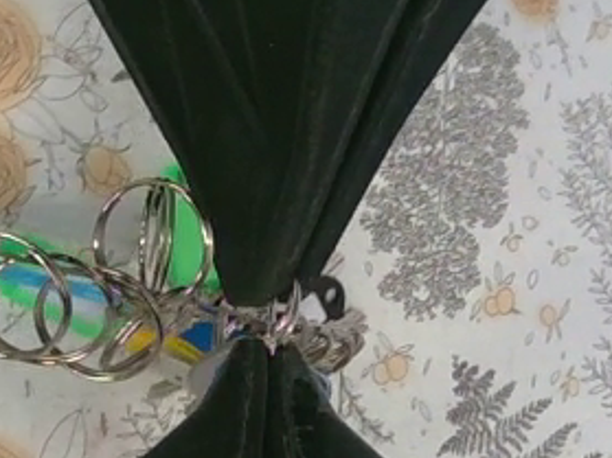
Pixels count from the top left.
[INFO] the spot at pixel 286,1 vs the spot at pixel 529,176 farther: spot at pixel 529,176
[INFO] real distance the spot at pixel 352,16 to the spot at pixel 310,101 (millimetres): 16
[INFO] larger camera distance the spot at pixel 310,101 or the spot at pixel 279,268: spot at pixel 279,268
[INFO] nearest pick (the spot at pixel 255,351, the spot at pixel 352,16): spot at pixel 352,16
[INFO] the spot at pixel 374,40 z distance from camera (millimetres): 125
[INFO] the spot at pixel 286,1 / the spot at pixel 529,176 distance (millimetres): 266
